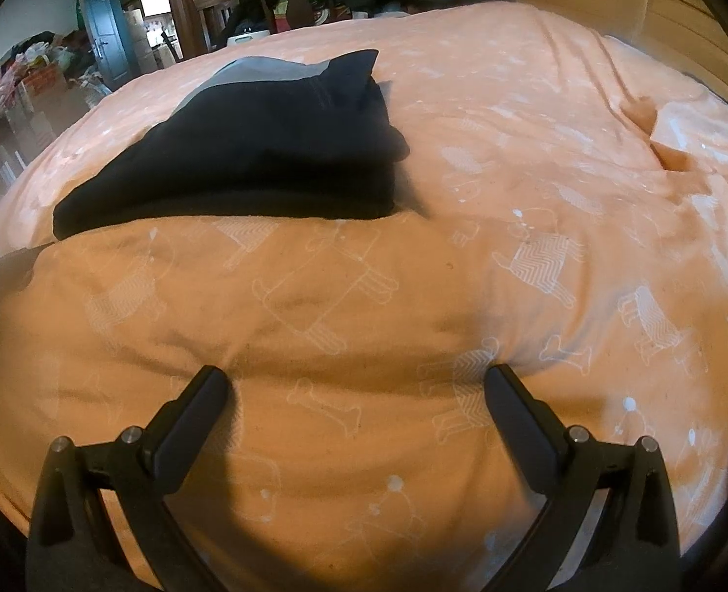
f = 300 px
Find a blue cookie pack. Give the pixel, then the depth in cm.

No blue cookie pack visible.

